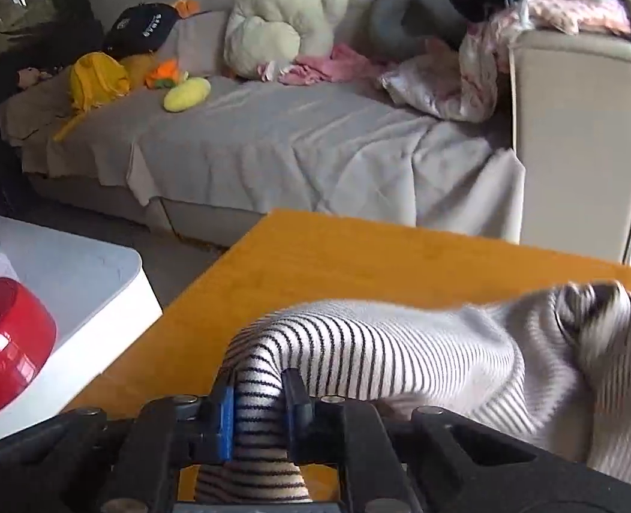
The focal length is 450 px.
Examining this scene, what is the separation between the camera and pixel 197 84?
1403mm

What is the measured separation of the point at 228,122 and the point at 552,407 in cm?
108.3

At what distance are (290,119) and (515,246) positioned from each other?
762 mm

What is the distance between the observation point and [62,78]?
1890mm

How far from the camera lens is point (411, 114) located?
0.901 meters

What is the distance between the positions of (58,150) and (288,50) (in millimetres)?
1062

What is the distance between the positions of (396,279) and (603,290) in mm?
177

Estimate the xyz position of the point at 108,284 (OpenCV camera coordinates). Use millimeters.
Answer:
(-326, 43, 653)

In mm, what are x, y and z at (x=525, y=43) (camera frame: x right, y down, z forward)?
(337, -330, 589)

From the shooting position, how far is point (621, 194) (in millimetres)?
608

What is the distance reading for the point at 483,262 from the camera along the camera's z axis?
0.369 meters

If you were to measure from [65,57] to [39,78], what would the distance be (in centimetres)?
23.7

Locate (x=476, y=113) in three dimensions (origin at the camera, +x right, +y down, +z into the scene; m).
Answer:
(0.305, -0.264, 0.769)

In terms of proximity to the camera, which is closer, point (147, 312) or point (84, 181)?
point (147, 312)

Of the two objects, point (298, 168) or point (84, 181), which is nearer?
point (298, 168)

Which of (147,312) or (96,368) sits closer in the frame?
(96,368)

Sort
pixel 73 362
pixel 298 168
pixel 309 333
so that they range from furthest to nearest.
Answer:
pixel 298 168 > pixel 73 362 > pixel 309 333

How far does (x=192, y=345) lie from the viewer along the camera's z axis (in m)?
0.343

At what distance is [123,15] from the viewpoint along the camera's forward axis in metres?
1.788

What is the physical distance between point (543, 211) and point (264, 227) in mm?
511

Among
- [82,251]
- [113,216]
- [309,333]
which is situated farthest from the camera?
[113,216]

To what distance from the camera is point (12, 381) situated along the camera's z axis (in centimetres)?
46.5

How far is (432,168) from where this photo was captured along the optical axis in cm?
78.6
